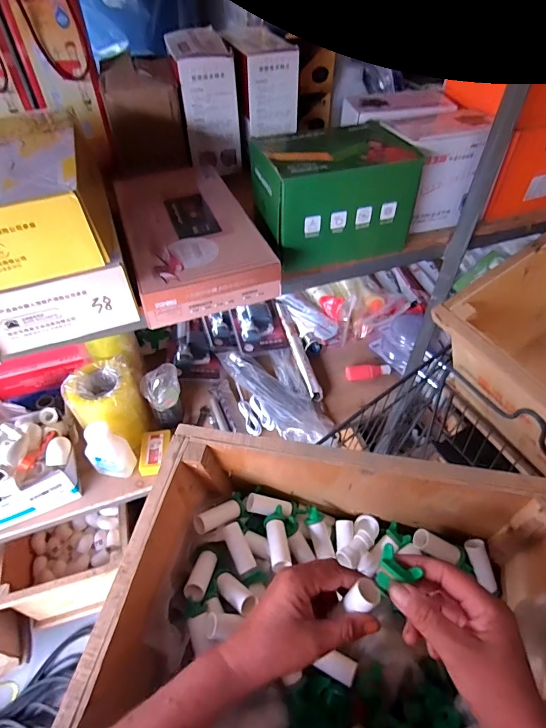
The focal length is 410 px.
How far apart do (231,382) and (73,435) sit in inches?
15.42

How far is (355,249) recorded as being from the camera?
62.0 centimetres

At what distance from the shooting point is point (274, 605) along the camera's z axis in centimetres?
34.0

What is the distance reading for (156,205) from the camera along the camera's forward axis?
2.128 feet

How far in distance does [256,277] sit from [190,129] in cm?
43.2

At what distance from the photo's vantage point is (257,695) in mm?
427

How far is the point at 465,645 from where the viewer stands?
28.7 cm

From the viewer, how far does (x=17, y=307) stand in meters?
0.461

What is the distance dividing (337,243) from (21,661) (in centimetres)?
132.2

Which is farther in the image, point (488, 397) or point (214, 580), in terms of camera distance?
point (488, 397)

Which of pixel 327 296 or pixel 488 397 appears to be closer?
pixel 488 397

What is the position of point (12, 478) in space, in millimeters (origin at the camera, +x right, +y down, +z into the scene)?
(-496, 218, 782)

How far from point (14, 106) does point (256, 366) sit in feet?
2.356

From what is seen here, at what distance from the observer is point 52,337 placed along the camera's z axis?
1.679 feet

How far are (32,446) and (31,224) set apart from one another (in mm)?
578

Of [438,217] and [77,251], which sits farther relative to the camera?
[438,217]

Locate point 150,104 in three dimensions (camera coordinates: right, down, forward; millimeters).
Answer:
(-220, -465, 735)

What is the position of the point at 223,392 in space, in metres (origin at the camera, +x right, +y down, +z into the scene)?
(-0.128, 0.074, 1.054)

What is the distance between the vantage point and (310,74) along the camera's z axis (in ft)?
2.930

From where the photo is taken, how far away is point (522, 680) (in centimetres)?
27.2

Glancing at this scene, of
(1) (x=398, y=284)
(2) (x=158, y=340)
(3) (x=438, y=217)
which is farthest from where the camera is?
(1) (x=398, y=284)

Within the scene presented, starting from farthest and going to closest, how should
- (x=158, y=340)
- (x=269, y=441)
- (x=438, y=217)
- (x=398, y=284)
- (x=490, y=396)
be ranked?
(x=398, y=284), (x=158, y=340), (x=438, y=217), (x=490, y=396), (x=269, y=441)

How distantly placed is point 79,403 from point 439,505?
27.35 inches
